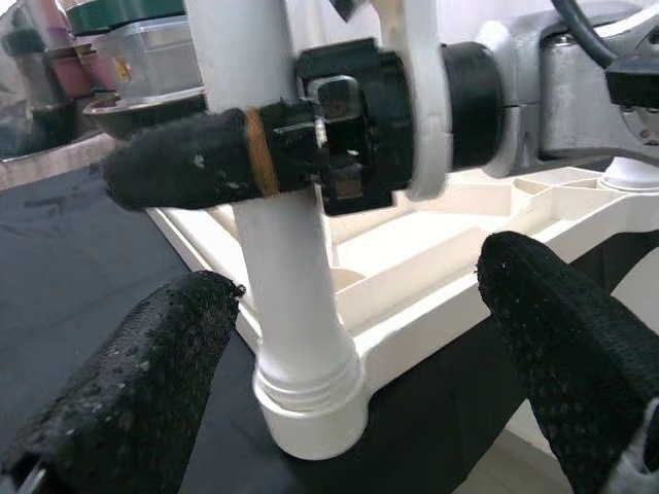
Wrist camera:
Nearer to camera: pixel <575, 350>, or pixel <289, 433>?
Weighing pixel <575, 350> against pixel <289, 433> for camera distance, the nearer is pixel <575, 350>.
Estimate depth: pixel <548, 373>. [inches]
The camera sees pixel <548, 373> at a depth of 2.8 inches.
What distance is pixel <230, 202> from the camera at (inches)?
The distance between the camera and pixel <230, 202> comes out to 5.5 inches.
